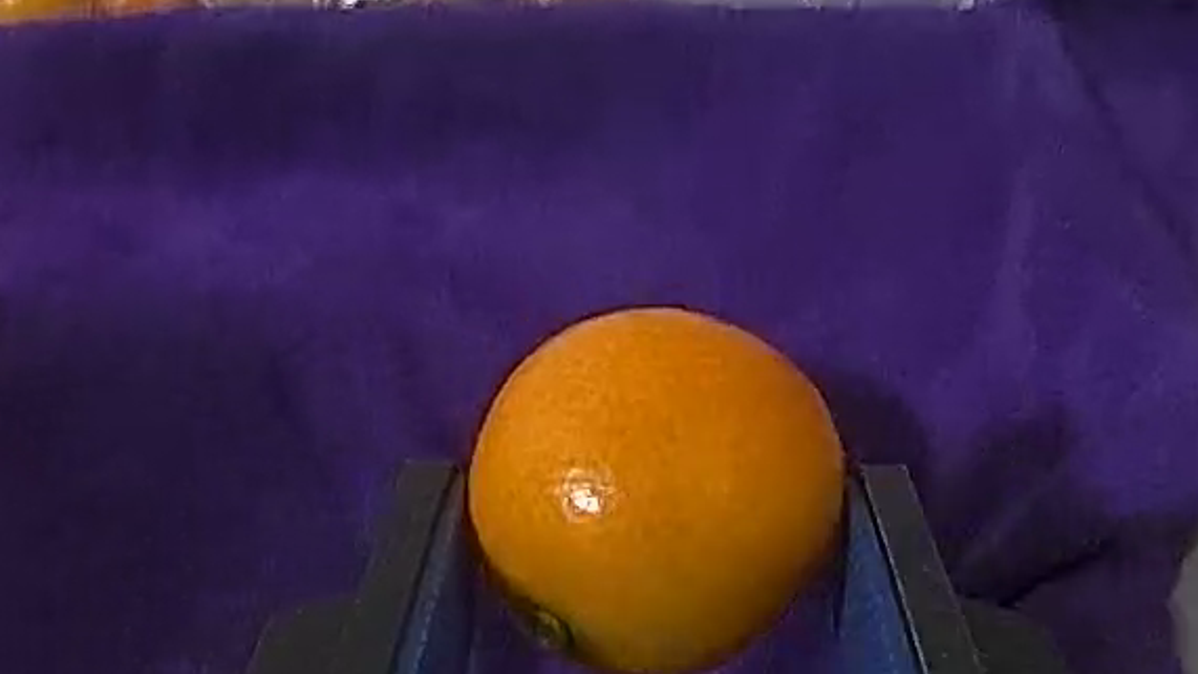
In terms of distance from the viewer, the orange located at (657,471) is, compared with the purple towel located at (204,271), closer.
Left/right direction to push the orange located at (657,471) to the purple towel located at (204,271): left.
